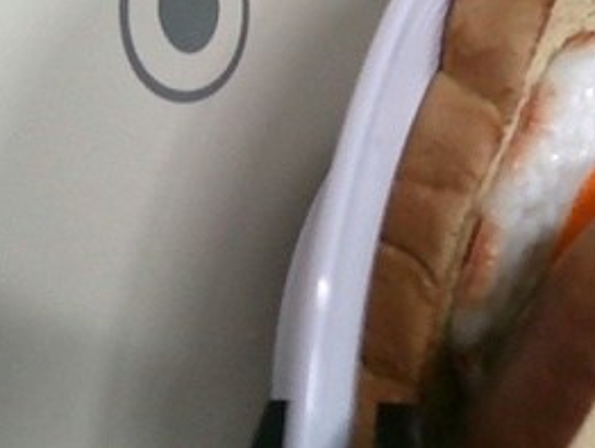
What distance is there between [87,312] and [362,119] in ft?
0.195

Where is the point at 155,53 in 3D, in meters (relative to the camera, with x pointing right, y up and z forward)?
(-0.026, 0.031, 0.163)

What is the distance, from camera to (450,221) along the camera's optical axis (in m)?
0.165

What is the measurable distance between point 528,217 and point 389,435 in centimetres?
5.7

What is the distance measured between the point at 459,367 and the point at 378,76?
0.215 ft

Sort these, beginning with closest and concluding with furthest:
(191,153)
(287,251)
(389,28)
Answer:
(389,28) < (191,153) < (287,251)

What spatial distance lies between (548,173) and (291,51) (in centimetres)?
6.3

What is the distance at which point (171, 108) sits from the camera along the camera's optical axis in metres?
0.169

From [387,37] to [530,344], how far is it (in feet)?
0.217

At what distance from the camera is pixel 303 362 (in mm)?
133

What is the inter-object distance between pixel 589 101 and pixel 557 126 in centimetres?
1.6

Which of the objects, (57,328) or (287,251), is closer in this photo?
(57,328)

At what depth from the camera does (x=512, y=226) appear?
0.175 m

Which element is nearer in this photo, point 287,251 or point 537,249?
point 537,249

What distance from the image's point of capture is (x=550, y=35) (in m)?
0.167

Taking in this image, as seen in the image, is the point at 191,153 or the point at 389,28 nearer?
the point at 389,28

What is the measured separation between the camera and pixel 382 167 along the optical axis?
5.96 inches

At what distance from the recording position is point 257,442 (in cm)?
15.1

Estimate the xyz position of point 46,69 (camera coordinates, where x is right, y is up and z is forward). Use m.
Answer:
(-0.040, 0.025, 0.144)

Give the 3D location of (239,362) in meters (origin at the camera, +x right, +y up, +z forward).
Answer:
(-0.012, -0.030, 0.198)

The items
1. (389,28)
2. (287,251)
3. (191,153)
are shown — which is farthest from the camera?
(287,251)

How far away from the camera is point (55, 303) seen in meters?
0.153

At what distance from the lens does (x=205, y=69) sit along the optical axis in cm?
17.5
